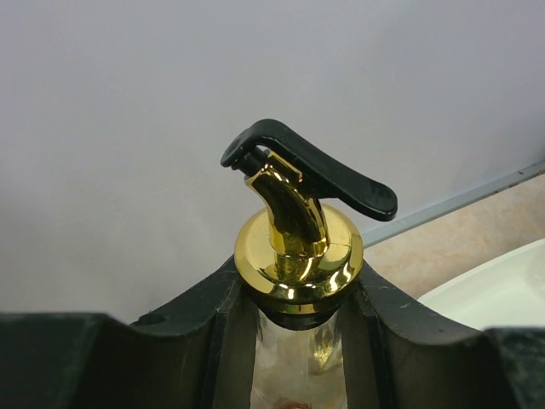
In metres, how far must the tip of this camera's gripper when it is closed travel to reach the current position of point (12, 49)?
0.27

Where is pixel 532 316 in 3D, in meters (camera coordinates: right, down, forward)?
(0.415, 0.179, 0.554)

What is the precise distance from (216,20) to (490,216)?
2.069 feet

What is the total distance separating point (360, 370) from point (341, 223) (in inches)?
1.54

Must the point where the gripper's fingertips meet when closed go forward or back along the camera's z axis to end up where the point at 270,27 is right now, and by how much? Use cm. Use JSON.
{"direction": "forward", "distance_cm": 19.5}

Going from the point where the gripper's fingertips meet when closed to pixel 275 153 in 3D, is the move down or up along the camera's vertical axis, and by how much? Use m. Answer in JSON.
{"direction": "up", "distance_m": 0.030}

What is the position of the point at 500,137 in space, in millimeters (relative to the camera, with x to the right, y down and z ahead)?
(430, -126, 662)

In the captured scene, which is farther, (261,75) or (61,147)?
(261,75)

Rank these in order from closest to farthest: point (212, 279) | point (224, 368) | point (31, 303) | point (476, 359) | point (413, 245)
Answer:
point (476, 359)
point (224, 368)
point (212, 279)
point (31, 303)
point (413, 245)

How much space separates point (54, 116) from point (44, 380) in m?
0.35

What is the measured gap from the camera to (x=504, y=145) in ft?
2.25

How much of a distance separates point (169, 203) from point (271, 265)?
0.36 m

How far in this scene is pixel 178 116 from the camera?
14.57 inches

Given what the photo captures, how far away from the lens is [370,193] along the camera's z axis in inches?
3.18

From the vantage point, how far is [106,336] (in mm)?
38

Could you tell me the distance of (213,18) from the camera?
0.32 m

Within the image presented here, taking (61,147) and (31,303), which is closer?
(61,147)

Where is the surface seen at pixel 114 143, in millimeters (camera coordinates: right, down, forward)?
(-151, -58, 362)

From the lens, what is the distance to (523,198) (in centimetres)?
72.1

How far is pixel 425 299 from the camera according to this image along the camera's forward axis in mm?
504

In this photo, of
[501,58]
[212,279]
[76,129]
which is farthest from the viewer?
[501,58]

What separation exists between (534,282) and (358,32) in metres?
0.51

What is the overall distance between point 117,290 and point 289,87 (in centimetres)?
34.9

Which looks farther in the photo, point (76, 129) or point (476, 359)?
point (76, 129)

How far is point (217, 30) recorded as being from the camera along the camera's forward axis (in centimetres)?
32.7

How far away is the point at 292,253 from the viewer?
0.10m

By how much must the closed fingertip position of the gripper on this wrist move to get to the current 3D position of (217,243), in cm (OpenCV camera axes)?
(-8.7, 3.6, 38.1)
